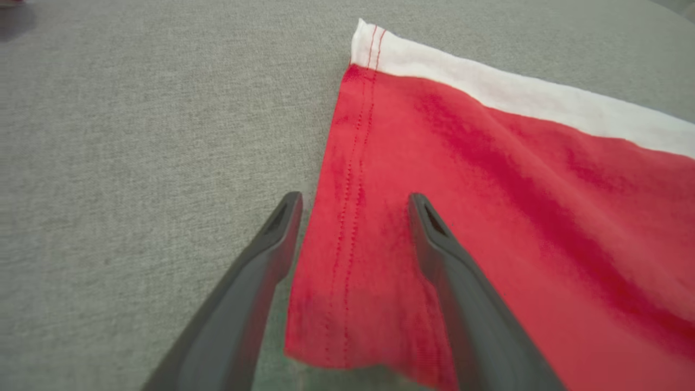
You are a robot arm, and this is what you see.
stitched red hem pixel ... [351, 228]
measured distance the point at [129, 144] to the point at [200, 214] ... 5.2 cm
